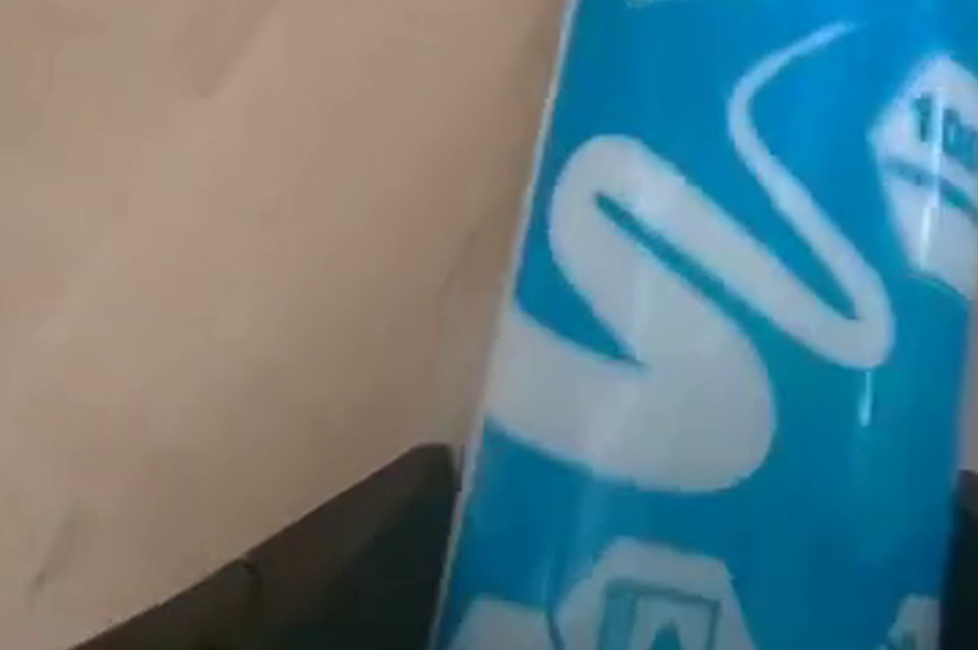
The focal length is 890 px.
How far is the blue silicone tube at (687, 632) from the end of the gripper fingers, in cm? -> About 3.6 centimeters from the blue silicone tube at (687, 632).
